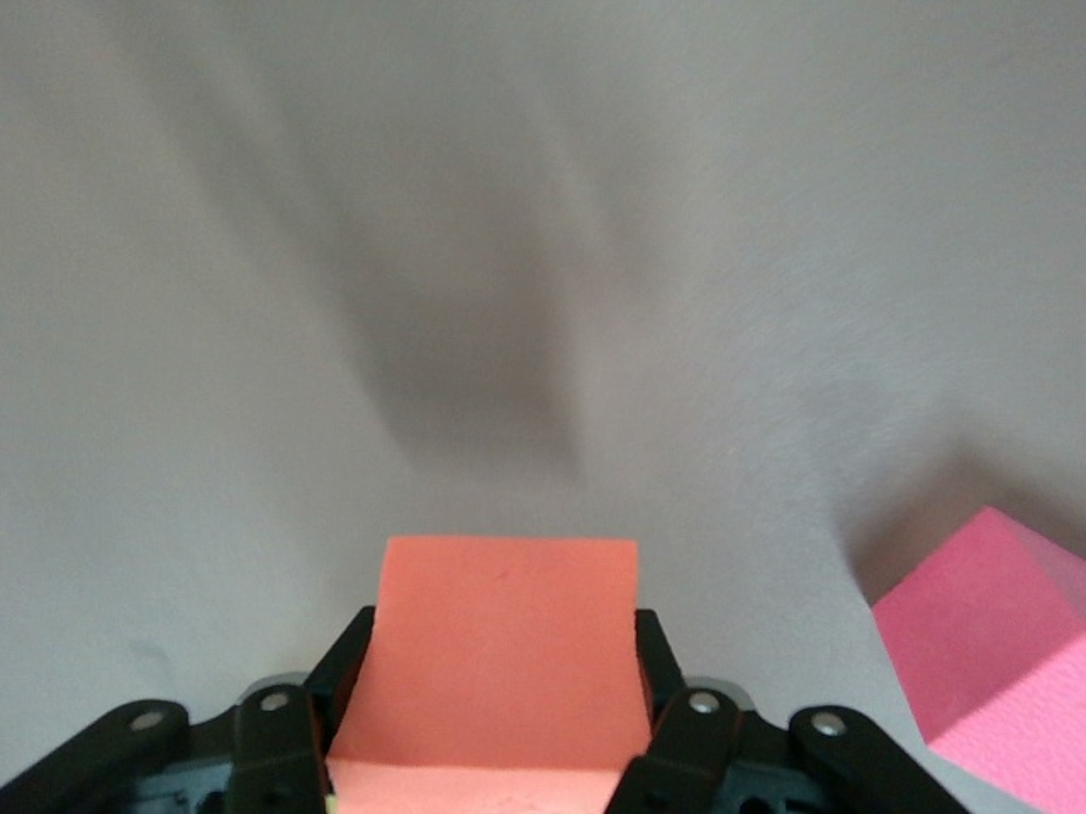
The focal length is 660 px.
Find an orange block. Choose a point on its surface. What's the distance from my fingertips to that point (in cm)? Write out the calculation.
Where the fingertips would meet: at (507, 662), depth ≈ 16.4 cm
Orange block: at (499, 677), depth ≈ 12.8 cm
Ahead = object depth - fingertip depth = 12.8 - 16.4 = -3.6 cm
Right of the fingertips ≈ 0.1 cm
Down from the fingertips ≈ -1.1 cm
Distance = √(ahead² + right² + down²) = √((-3.6)² + 0.1² + (-1.1)²) = 3.8 cm
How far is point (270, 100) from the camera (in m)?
0.20
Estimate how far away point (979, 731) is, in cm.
19.5
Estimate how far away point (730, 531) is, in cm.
24.9
